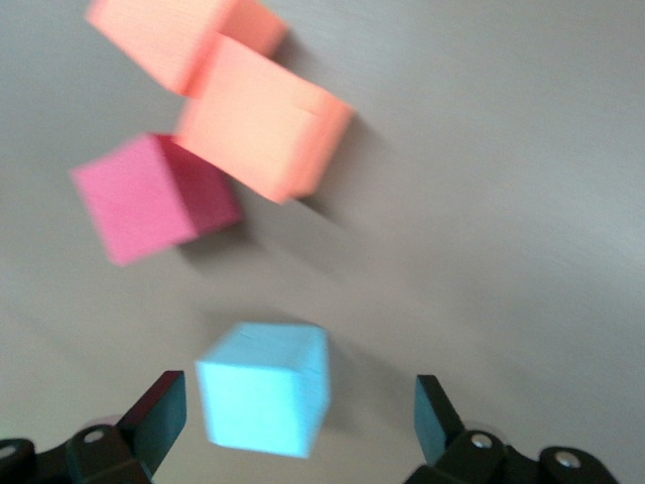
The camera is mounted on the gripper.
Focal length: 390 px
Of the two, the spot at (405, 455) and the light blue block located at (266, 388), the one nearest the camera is the light blue block located at (266, 388).
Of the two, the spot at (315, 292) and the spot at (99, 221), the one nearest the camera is the spot at (99, 221).
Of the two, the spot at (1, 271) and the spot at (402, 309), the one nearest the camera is the spot at (402, 309).
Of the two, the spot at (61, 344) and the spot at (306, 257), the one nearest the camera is the spot at (306, 257).
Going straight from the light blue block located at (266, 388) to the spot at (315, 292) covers 0.073 m.
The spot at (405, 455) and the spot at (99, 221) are 0.261 m apart.
